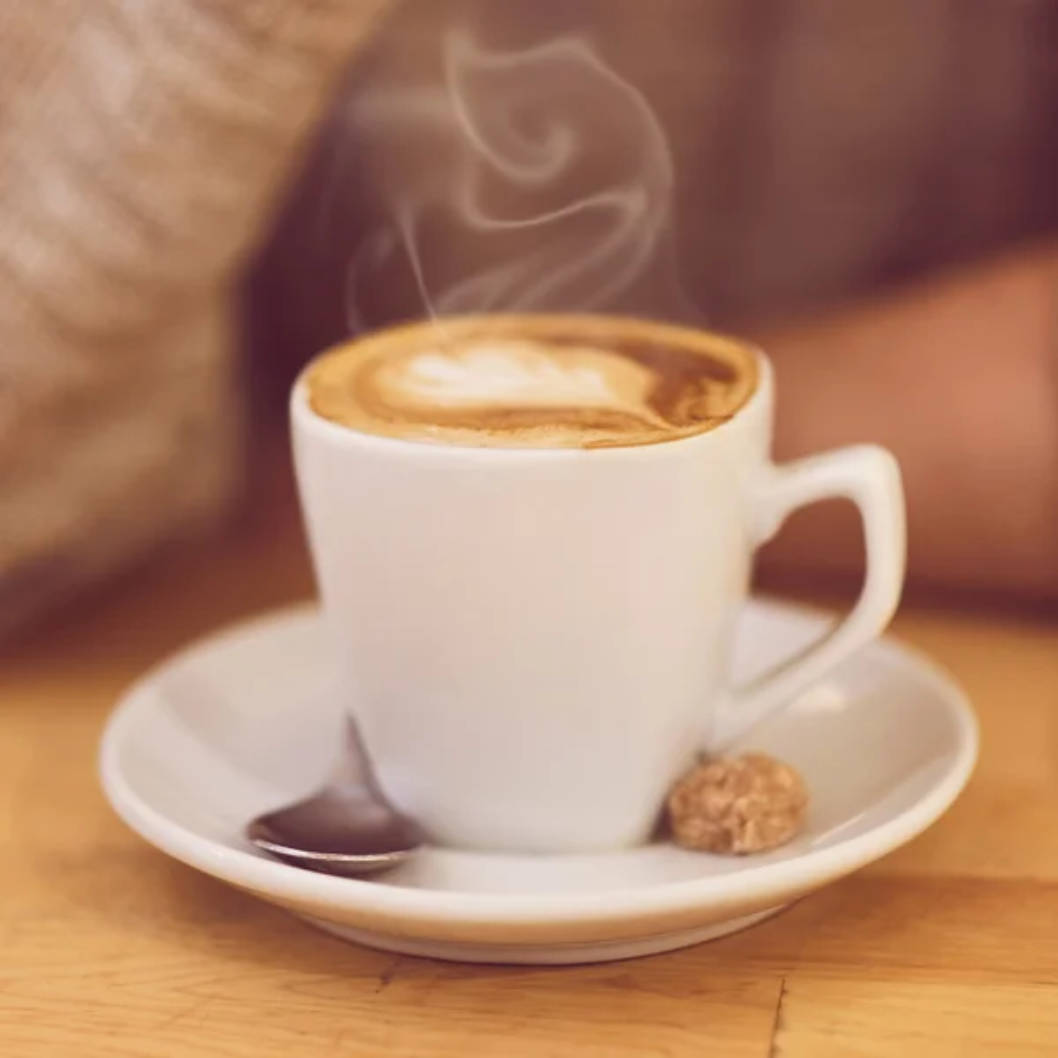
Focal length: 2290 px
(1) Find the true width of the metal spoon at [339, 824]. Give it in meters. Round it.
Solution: 0.03 meters
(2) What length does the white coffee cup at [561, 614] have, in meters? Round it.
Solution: 0.09 meters
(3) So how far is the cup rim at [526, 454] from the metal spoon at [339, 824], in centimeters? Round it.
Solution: 7 centimeters
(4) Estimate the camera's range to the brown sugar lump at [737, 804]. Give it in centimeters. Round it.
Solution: 38 centimeters
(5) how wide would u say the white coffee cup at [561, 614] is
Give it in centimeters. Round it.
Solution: 7 centimeters
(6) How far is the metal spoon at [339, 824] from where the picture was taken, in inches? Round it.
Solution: 15 inches
